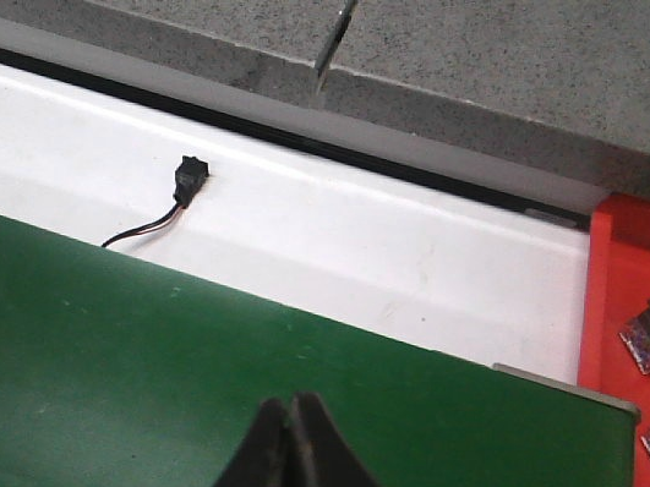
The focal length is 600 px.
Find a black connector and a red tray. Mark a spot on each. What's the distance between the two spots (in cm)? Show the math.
Black connector: at (192, 174), depth ~ 45.3 cm
Red tray: at (635, 233), depth ~ 43.6 cm
Difference in the image plane ~ 32.6 cm
Depth difference = 45.3 - 43.6 = 1.7 cm
Distance = sqrt(difference in the image plane**2 + depth difference**2) = sqrt(32.6**2 + 1.7**2) = 32.6 cm
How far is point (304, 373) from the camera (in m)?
0.313
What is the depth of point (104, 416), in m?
0.298
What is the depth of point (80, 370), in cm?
31.0
